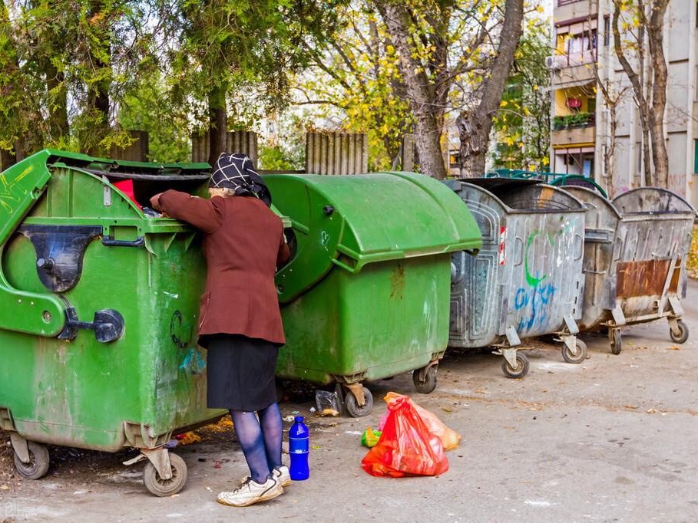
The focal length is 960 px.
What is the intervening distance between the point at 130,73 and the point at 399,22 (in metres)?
5.55

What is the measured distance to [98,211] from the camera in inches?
178

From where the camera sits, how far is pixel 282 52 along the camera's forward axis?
25.1 ft

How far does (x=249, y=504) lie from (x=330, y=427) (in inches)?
62.3

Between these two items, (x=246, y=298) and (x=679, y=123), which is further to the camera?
(x=679, y=123)

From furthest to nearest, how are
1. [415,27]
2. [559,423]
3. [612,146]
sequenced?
[612,146] > [415,27] > [559,423]

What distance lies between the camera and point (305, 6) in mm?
8051

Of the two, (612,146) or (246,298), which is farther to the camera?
(612,146)

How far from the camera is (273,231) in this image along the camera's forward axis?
15.0ft

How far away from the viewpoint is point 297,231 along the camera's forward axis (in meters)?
6.10

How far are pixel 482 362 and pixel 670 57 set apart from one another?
29.7 metres

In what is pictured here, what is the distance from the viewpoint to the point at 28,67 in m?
6.43

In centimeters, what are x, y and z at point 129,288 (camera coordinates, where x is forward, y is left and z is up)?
(444, 102, -13)

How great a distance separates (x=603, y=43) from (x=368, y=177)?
3515cm

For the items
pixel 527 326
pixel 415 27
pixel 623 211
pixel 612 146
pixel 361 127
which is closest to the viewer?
pixel 527 326

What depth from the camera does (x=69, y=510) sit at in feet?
14.2

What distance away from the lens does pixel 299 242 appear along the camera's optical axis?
6.11 meters

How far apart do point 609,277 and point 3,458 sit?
545 centimetres

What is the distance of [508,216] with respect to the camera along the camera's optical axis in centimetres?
741

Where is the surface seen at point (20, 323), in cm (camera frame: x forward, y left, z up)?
(459, 157, -30)

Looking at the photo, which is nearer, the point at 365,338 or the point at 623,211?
the point at 365,338

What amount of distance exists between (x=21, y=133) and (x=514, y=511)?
4.16 m

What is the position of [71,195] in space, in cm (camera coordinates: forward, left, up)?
(457, 132, 31)
